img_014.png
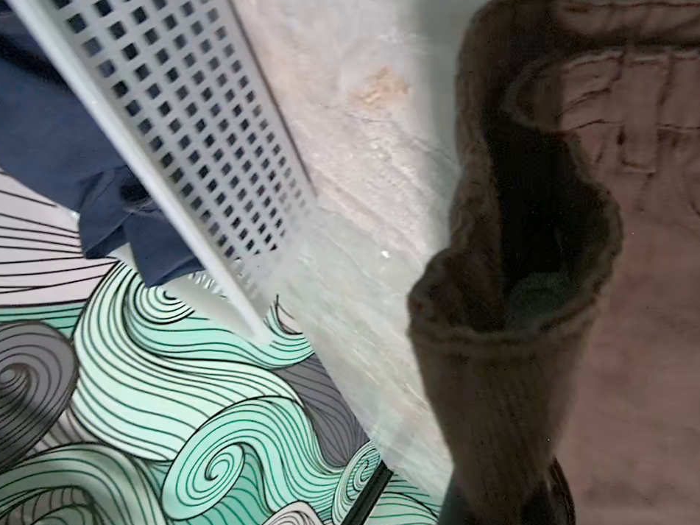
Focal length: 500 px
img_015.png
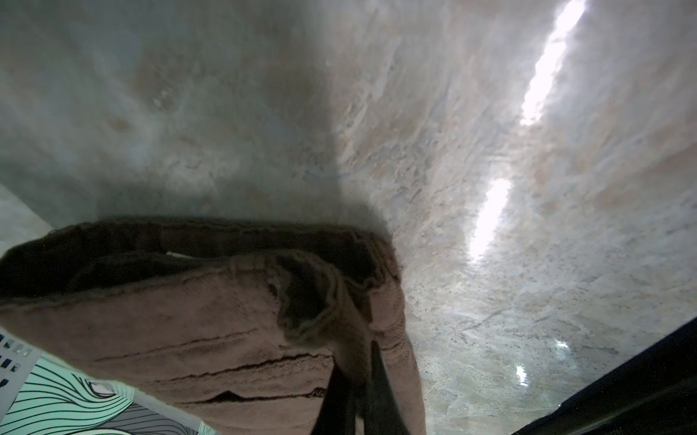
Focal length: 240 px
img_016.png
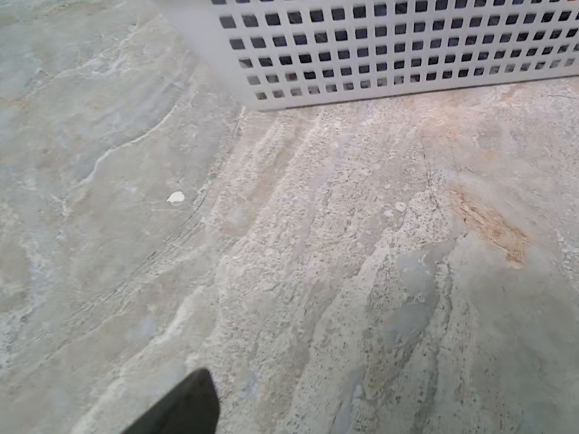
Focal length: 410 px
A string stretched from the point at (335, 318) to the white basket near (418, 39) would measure 143 mm.
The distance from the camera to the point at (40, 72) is 350 mm.
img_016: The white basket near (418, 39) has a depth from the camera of 208 mm.
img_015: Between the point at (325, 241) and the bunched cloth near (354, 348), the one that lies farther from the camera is the point at (325, 241).
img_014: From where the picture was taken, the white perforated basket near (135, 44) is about 269 mm away.
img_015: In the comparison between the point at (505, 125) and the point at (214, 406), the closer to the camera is the point at (505, 125).
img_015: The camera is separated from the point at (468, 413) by 207 mm.
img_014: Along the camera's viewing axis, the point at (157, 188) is 286 mm out.
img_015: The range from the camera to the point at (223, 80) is 67 mm.
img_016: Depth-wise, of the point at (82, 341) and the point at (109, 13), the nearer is the point at (82, 341).
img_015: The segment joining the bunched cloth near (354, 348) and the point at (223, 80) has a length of 81 mm.
